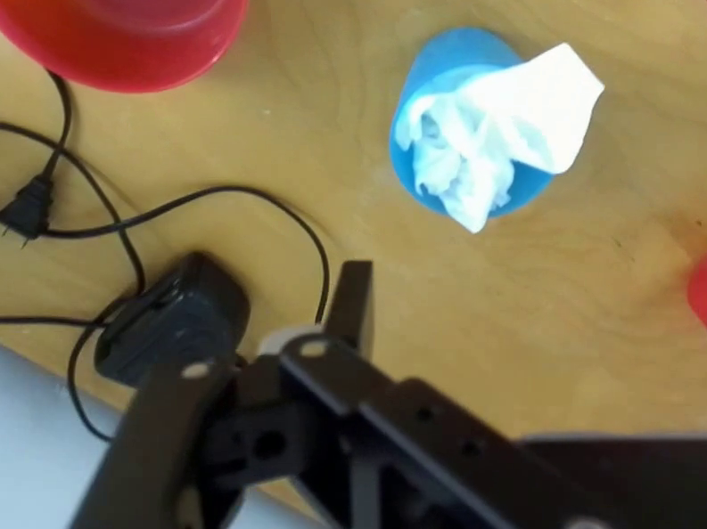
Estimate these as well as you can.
**Question:** Towing the white tissue near <514, 117> and the plug near <23, 215> away from the lens together, is the white tissue near <514, 117> the trailing one?
**Answer:** yes

**Question:** Turn the image upside down: which of the plug near <23, 215> or the blue cup near <467, 52> would now appear lower?
**Answer:** the blue cup

**Question:** To push the plug near <23, 215> toward the white tissue near <514, 117>, which side of the plug near <23, 215> does my hand go on, right or left, from the camera's view?
**Answer:** left

**Question:** Which side of the blue cup near <467, 52>, right or left from the camera's view, is nearer to the plug near <23, 215> for a hand to reach in?
**Answer:** left

**Question:** If the photo were a map with north at the top, would the white tissue near <514, 117> be north of the plug near <23, 215>?
**Answer:** yes

**Question:** Would it be a mistake to say the white tissue near <514, 117> is farther from the camera than the plug near <23, 215>?
**Answer:** yes

